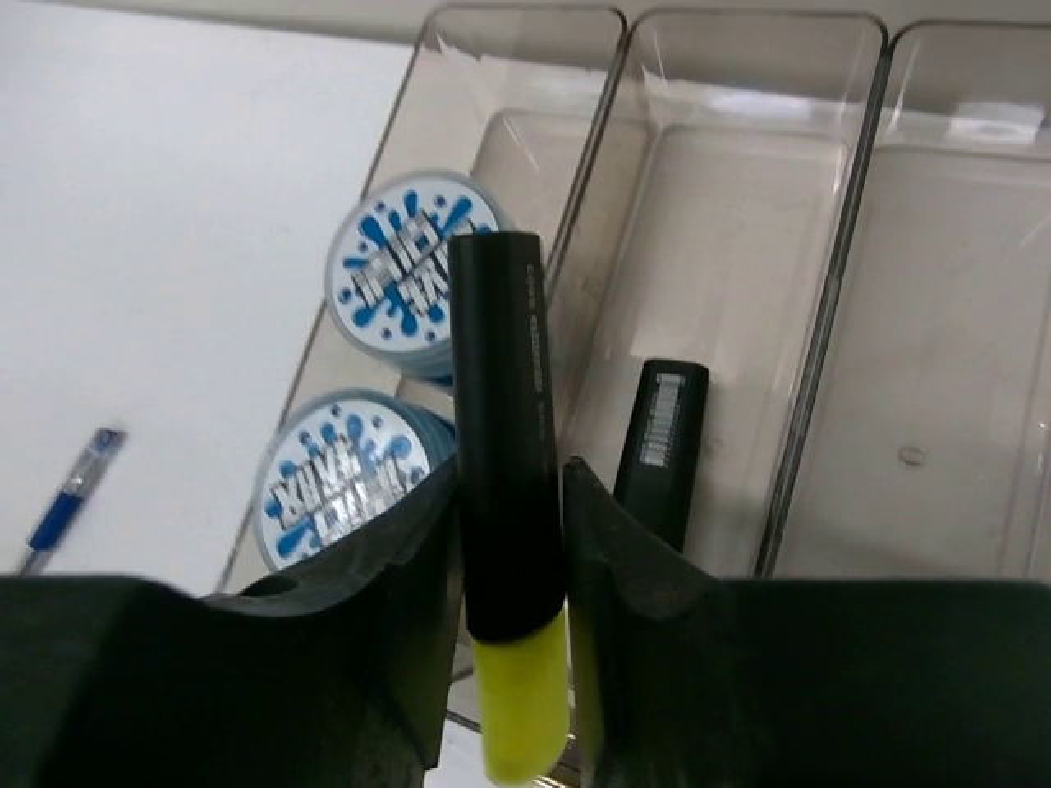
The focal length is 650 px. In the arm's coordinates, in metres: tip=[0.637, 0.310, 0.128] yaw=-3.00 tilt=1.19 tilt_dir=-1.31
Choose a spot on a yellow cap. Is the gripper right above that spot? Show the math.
Yellow cap: at (519, 677)
Spot straight below the gripper: (514, 472)
Offset right in the image ≈ 0.005 m
Offset up in the image ≈ -0.042 m
Image right, in the arm's axes = (cos(yaw), sin(yaw)) = (cos(-3.00), sin(-3.00)) = (-0.990, -0.141)
Image up, in the arm's axes = (-sin(yaw), cos(yaw)) = (0.141, -0.990)
Move = offset right × image right + offset up × image up = 0.005 × (-0.990, -0.141) + (-0.042) × (0.141, -0.990) = (-0.011, 0.041) m
Goal = tip + move = (0.637, 0.310) + (-0.011, 0.041) = (0.626, 0.351) m
Distance to move = √((-0.011)² + 0.041²) = 0.042 m
Lined up (within 0.02 m)? 0.042 ≥ 0.02, so no
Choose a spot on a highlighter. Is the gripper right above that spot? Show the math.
Highlighter: at (501, 373)
Spot straight below the gripper: (514, 472)
Offset right in the image ≈ 0.009 m, after correcting for the viewing angle (in raw pixels, the point is left of the landing spot)
Offset up in the image ≈ 0.013 m
Image right, in the arm's axes = (cos(yaw), sin(yaw)) = (cos(-3.00), sin(-3.00)) = (-0.990, -0.141)
Image up, in the arm's axes = (-sin(yaw), cos(yaw)) = (0.141, -0.990)
Move = offset right × image right + offset up × image up = 0.009 × (-0.990, -0.141) + 0.013 × (0.141, -0.990) = (-0.007, -0.014) m
Goal = tip + move = (0.637, 0.310) + (-0.007, -0.014) = (0.630, 0.296) m
Distance to move = √((-0.007)² + (-0.014)²) = 0.016 m
Lined up (within 0.02 m)? 0.016 < 0.02, so yes
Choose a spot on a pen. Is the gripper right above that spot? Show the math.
Pen: at (96, 455)
Spot straight below the gripper: (514, 472)
Offset right in the image ≈ -0.251 m
Offset up in the image ≈ 0.036 m
Image right, in the arm's axes = (cos(yaw), sin(yaw)) = (cos(-3.00), sin(-3.00)) = (-0.990, -0.141)
Image up, in the arm's axes = (-sin(yaw), cos(yaw)) = (0.141, -0.990)
Move = offset right × image right + offset up × image up = -0.251 × (-0.990, -0.141) + 0.036 × (0.141, -0.990) = (0.254, 0.000) m
Goal = tip + move = (0.637, 0.310) + (0.254, 0.000) = (0.891, 0.310) m
Distance to move = √(0.254² + 0.000²) = 0.254 m
Lined up (within 0.02 m)? 0.254 ≥ 0.02, so no
